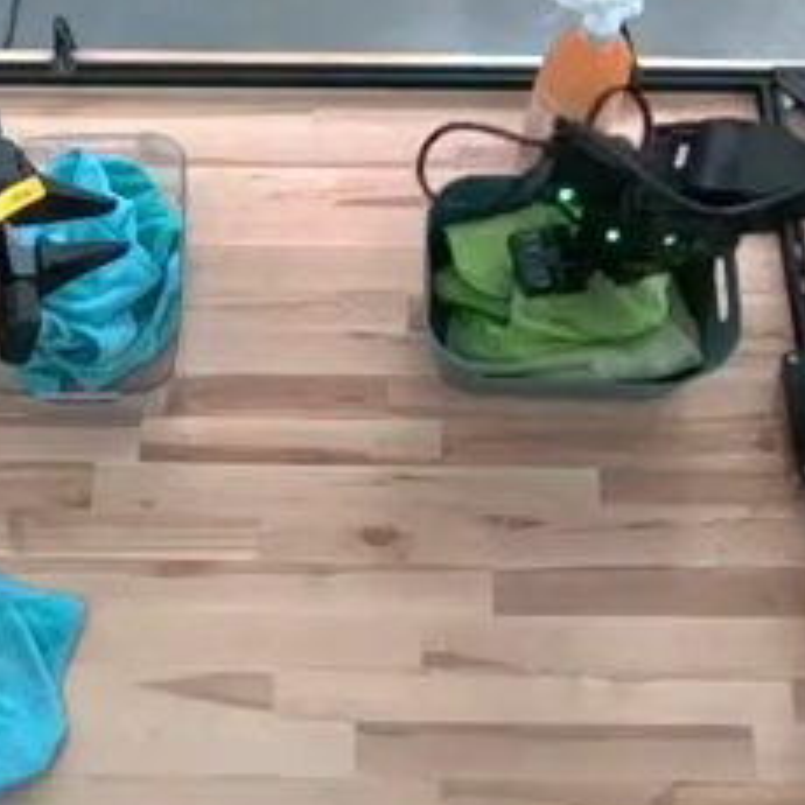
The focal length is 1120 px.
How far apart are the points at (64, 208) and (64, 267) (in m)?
0.05
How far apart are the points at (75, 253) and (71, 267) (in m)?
0.02
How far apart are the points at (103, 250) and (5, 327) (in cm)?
10.2
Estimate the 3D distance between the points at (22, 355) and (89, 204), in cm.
12.8
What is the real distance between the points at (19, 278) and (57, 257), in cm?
4.1
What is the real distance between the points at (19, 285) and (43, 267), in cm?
2.3
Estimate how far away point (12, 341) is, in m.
0.70
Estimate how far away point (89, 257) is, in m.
0.77
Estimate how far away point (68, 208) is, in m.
0.80
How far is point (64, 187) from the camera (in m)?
0.79
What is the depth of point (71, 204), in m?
0.79
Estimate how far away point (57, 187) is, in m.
0.78
